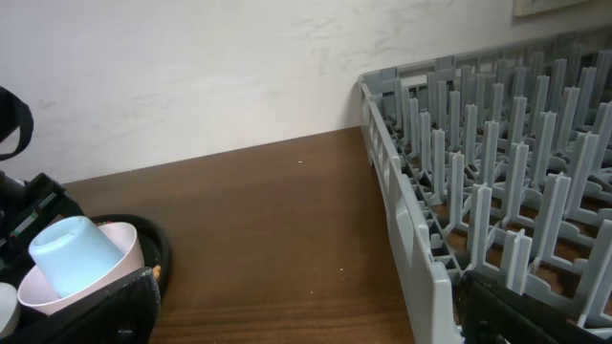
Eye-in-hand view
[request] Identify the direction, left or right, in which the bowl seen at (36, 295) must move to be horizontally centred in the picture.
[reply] Right.
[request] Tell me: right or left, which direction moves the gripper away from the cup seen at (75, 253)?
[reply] Right.
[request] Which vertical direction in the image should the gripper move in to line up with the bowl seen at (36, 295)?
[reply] Down.
